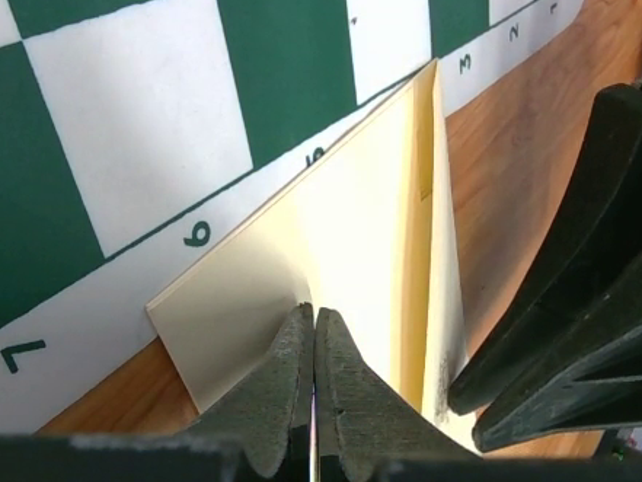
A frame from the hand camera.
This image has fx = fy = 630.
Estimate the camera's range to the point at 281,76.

5.1 in.

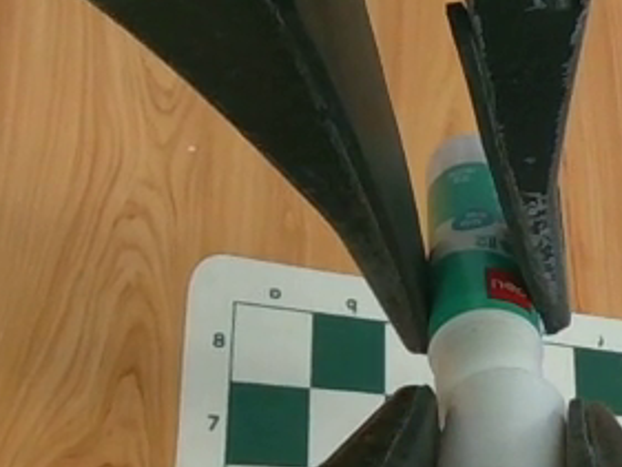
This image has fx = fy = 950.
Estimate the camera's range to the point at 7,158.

17.4 in.

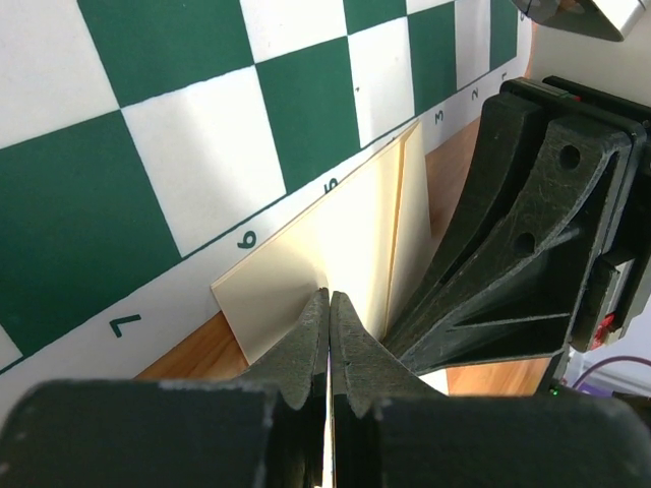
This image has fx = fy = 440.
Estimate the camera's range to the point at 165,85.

3.7 in.

